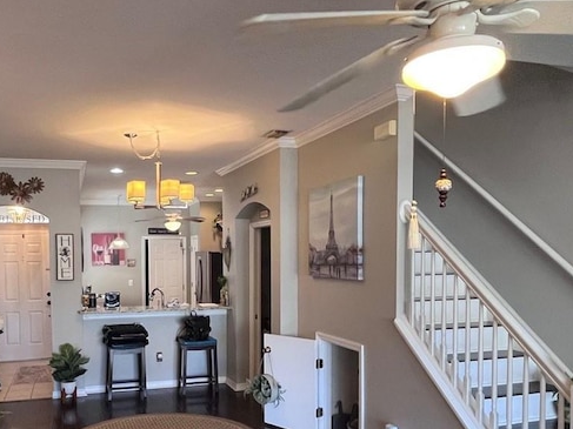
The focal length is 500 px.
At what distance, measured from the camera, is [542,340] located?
3.81 meters

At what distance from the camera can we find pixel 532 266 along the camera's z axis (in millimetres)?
3913

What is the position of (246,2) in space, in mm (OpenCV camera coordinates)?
(-190, -851, 2171)

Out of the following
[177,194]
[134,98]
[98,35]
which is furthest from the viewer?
[177,194]

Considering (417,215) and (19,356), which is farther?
(19,356)

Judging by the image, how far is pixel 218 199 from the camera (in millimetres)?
8885

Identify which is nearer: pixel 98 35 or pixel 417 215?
pixel 98 35

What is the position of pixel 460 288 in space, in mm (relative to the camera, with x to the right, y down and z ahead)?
(1076, 503, 3393)

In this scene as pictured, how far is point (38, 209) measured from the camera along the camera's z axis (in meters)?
5.16

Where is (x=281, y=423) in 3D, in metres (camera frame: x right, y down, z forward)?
(-0.06, 1.97, 4.49)

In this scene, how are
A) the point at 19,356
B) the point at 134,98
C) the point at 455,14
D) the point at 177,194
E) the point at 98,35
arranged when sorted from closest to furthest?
the point at 455,14 → the point at 98,35 → the point at 134,98 → the point at 177,194 → the point at 19,356

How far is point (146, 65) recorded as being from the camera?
8.98ft

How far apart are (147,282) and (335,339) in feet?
17.2

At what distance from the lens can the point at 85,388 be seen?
5.36m

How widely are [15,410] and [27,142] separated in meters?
2.80

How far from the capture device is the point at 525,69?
4.02 m

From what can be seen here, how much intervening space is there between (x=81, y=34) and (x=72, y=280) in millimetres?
3652

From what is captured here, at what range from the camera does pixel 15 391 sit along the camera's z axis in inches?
208

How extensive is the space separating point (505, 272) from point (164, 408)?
11.3 feet

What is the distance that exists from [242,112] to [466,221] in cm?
209

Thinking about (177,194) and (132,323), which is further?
(132,323)

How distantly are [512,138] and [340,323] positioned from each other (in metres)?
1.86

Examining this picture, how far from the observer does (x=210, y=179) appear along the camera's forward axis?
23.2 ft
